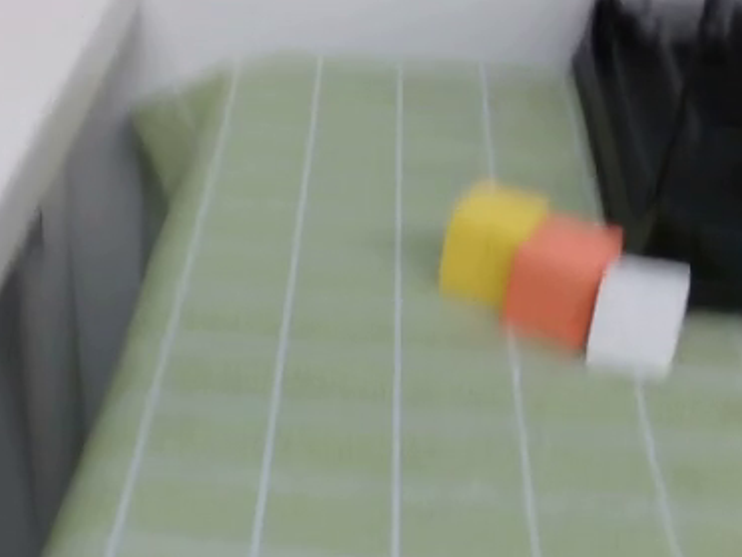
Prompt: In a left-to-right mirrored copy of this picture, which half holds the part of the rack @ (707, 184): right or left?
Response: left

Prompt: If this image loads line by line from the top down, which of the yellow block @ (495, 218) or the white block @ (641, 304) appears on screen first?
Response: the yellow block

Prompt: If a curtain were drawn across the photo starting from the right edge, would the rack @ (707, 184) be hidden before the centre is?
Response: yes

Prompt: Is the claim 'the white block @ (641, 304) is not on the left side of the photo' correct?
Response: yes

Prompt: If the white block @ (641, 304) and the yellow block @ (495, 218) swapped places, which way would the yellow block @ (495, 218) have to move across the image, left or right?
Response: right

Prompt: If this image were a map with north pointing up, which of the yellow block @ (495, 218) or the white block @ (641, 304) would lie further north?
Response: the yellow block

